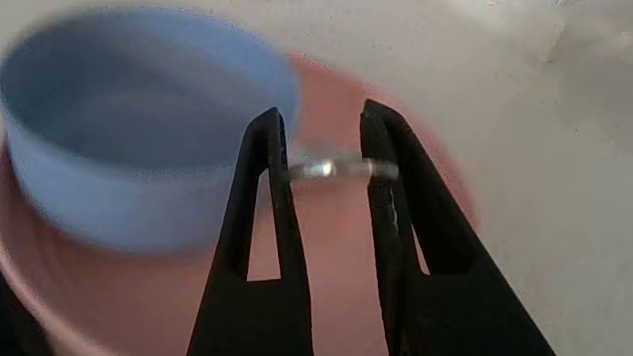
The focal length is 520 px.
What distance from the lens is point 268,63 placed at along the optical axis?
22.4cm

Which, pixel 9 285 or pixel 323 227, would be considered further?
pixel 323 227

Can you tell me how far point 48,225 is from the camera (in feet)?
0.609

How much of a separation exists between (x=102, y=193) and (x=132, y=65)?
0.086m

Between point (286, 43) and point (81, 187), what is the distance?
0.826ft

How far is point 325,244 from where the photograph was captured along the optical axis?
231mm

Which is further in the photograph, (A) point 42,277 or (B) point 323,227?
(B) point 323,227

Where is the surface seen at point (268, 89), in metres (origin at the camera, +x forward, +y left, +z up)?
(0.229, 0.022, 0.040)

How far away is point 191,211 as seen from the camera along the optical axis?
0.162 meters

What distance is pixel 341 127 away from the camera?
28.5cm

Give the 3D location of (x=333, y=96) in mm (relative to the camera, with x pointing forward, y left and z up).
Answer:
(288, -9, 46)

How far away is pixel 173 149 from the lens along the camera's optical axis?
0.734 ft

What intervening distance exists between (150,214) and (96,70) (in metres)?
0.086

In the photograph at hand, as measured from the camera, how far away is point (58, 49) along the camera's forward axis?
191 mm

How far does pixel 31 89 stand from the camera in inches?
7.26

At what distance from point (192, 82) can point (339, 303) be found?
116mm

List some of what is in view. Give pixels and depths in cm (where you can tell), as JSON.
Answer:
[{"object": "large flat salmon-pink plate", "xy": [175, 304], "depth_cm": 18.7}, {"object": "small silver fork", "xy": [341, 168]}, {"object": "wide matte blue-grey bowl", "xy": [136, 124], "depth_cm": 22.2}]
